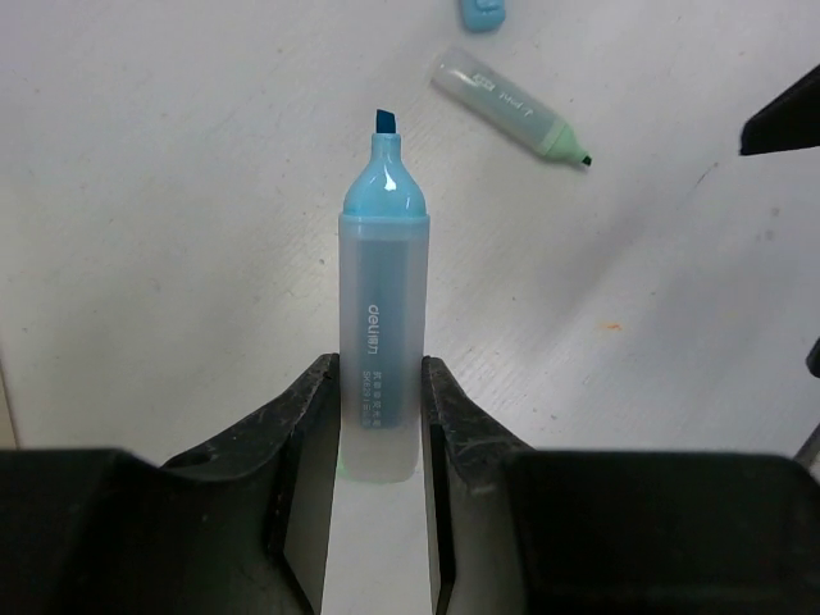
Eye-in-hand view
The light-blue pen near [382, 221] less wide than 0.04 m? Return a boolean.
True

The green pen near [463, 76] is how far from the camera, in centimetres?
27.8 cm.

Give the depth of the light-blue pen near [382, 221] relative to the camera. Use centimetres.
12.3 cm.

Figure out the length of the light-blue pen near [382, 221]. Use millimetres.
102 mm.

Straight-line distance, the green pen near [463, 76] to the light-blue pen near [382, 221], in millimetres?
194 mm.

